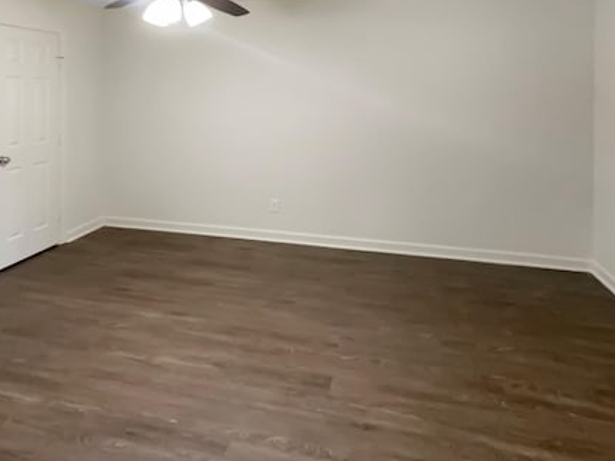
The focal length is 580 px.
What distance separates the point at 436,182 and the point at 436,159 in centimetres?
20

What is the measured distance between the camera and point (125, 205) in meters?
6.01

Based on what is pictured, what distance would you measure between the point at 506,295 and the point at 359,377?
68.0 inches

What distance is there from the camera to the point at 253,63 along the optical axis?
539 centimetres

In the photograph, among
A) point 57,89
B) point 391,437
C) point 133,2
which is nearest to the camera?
point 391,437

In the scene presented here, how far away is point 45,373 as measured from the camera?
2.91 meters

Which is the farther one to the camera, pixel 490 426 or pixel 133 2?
pixel 133 2

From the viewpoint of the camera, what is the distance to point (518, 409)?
8.78 feet

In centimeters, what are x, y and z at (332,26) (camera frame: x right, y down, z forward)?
(22, -181, 513)

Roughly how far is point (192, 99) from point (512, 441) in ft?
14.2

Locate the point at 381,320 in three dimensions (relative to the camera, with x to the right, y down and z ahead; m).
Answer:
(0.47, 0.58, 3.73)

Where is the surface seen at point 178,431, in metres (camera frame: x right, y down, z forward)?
(-0.55, 0.85, 2.44)

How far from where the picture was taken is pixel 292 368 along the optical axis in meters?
3.04

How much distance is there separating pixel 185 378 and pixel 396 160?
9.86 ft

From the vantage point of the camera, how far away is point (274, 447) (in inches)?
92.4

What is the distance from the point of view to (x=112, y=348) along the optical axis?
3.22 metres

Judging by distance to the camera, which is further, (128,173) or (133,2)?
(128,173)

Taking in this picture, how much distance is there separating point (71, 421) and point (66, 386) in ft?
1.11

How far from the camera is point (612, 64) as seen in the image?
4267 mm

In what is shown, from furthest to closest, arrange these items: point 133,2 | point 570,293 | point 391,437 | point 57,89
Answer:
point 57,89 > point 570,293 > point 133,2 > point 391,437

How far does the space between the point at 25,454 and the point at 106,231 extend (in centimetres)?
381

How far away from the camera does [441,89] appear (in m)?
4.98

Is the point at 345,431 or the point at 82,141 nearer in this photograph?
the point at 345,431
